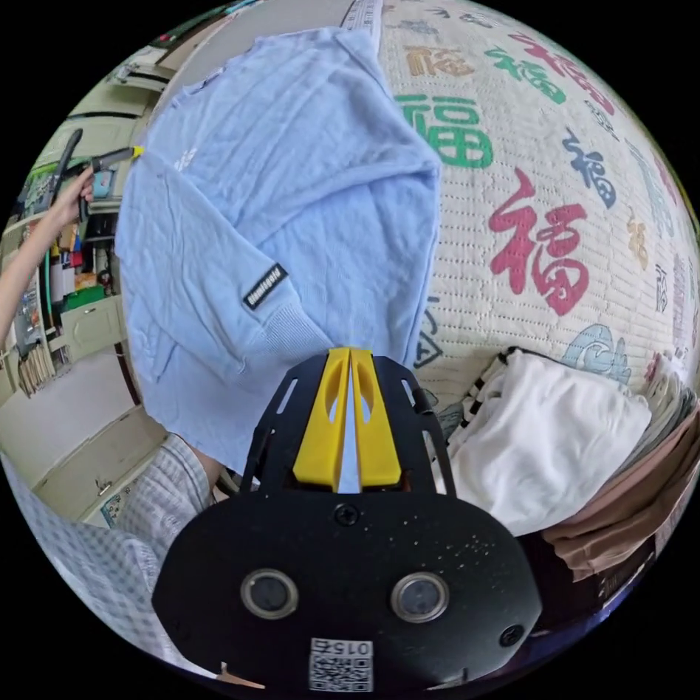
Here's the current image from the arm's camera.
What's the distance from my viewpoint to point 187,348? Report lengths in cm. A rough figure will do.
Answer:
26
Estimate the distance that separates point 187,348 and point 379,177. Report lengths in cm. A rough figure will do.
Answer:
33
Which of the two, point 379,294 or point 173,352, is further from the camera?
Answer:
point 173,352
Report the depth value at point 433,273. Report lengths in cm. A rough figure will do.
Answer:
19
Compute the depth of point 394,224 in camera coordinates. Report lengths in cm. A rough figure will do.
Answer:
18
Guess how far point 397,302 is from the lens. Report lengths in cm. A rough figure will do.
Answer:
20
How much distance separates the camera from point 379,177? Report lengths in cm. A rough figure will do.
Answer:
15
